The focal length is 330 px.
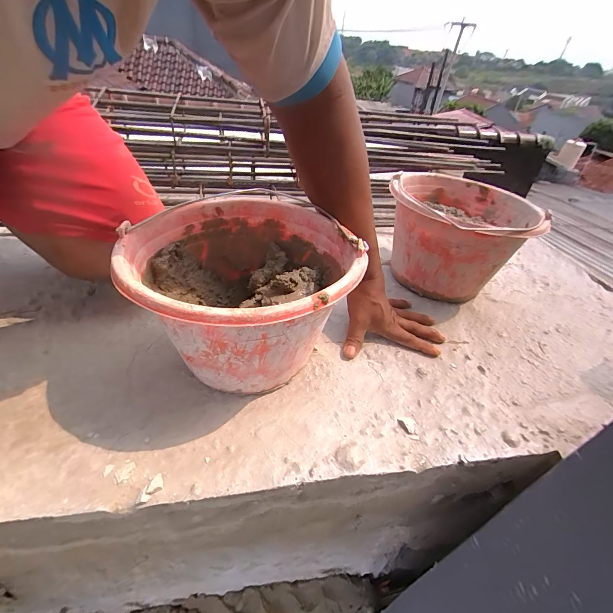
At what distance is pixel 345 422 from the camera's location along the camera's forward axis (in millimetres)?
368

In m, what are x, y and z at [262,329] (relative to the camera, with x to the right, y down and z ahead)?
(-0.039, 0.020, 0.290)

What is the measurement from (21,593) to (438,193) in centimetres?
90.2

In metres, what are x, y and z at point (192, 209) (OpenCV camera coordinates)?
(-0.146, -0.125, 0.420)

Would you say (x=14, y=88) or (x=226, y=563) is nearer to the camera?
(x=14, y=88)

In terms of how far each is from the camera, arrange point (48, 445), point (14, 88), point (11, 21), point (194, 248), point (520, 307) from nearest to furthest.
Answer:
point (11, 21)
point (14, 88)
point (48, 445)
point (194, 248)
point (520, 307)

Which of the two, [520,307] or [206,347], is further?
[520,307]

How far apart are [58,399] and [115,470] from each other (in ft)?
0.412

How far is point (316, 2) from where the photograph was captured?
0.260 meters

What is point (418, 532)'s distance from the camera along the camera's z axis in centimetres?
46.6

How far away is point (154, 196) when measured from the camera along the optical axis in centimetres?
46.8

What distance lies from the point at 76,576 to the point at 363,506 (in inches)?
14.41

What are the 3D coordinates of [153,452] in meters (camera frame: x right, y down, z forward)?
(-0.152, 0.145, 0.325)

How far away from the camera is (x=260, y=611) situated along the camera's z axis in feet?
1.775

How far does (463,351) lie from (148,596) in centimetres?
59.4

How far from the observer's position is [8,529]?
27.7 centimetres

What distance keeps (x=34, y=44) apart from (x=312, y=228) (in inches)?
11.67

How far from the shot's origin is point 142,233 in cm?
36.9

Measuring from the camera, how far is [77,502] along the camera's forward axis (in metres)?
0.284

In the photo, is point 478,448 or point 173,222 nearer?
point 478,448

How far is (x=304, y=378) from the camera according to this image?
0.416m

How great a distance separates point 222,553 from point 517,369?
1.547 feet

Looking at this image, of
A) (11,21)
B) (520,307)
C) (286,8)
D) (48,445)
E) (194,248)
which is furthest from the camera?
(520,307)
